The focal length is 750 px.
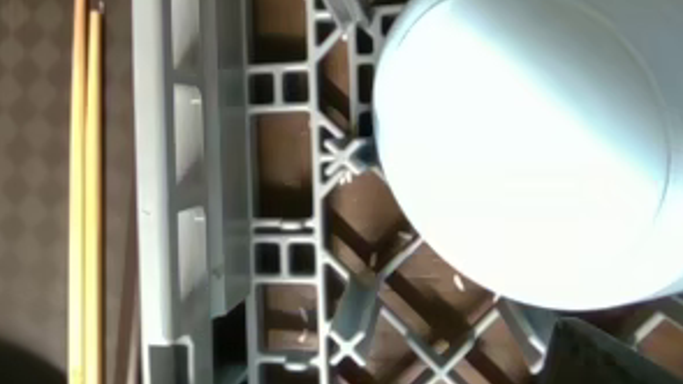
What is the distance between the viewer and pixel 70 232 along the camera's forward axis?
318 mm

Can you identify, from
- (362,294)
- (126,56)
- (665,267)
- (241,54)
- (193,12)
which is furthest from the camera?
(126,56)

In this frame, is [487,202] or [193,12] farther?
[193,12]

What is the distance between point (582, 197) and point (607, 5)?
0.155 feet

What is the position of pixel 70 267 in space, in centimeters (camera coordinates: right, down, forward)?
(-11.8, 3.4, 31.8)

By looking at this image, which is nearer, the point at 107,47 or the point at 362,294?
the point at 362,294

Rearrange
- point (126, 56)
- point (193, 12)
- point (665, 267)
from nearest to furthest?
point (665, 267) < point (193, 12) < point (126, 56)

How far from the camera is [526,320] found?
284mm

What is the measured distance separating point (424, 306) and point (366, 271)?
0.026 meters

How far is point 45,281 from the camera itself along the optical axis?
32.2 centimetres

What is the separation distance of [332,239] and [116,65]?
0.118 meters

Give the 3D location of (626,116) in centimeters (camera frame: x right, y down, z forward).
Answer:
(6.5, -1.8, 18.9)

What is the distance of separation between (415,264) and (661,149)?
0.428ft

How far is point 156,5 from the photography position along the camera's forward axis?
21.2 cm

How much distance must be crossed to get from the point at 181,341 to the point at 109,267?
0.331 ft

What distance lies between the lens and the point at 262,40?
0.992 feet

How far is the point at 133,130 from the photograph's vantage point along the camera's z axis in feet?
1.028

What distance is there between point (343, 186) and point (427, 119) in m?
0.090

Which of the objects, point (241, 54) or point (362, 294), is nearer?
point (362, 294)

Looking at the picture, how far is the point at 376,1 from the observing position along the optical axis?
0.294 m

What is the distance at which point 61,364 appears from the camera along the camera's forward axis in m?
0.323

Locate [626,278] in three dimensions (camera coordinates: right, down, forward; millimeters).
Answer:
(69, 21, 207)

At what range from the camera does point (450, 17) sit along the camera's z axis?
20.6cm
